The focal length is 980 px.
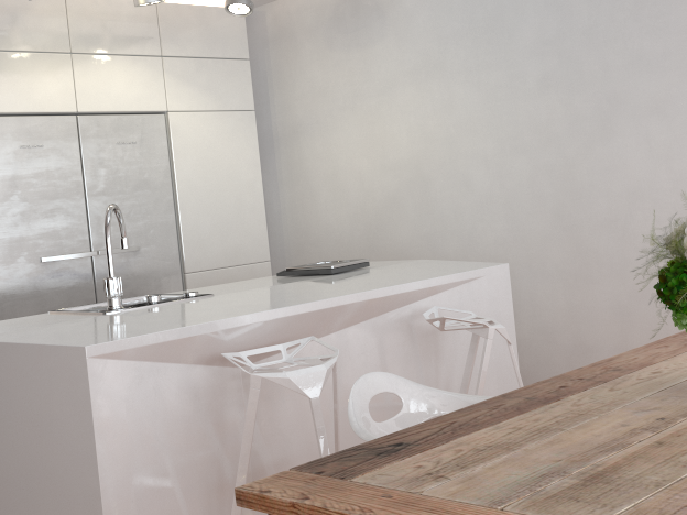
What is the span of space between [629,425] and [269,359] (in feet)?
5.93

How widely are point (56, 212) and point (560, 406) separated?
11.3ft

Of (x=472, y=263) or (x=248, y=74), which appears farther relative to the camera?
(x=248, y=74)

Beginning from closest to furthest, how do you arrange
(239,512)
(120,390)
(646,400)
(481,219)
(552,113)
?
(646,400)
(120,390)
(239,512)
(552,113)
(481,219)

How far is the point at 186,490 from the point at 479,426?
1.48 meters

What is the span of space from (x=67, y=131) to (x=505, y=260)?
2.35 m

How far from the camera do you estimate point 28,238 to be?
4824 millimetres

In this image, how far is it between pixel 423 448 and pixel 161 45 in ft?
13.2

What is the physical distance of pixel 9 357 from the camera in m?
3.04

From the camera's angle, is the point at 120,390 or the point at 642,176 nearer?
the point at 120,390

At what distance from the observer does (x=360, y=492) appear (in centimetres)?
165

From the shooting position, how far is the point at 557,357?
4.84m

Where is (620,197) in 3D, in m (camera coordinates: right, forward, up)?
(1.27, 4.50, 0.28)

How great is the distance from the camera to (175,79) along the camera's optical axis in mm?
5461

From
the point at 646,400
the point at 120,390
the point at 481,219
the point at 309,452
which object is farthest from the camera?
the point at 481,219

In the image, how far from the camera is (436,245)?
5.31 metres

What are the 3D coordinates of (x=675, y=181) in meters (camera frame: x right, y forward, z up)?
(1.45, 4.30, 0.34)

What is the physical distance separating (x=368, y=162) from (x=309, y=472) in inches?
154

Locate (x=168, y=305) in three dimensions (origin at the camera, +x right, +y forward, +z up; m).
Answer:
(-0.65, 3.65, -0.18)

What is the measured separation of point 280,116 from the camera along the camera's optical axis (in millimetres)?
6087

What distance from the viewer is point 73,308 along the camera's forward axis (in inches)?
153

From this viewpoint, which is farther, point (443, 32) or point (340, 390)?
point (443, 32)

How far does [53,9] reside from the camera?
4941 millimetres
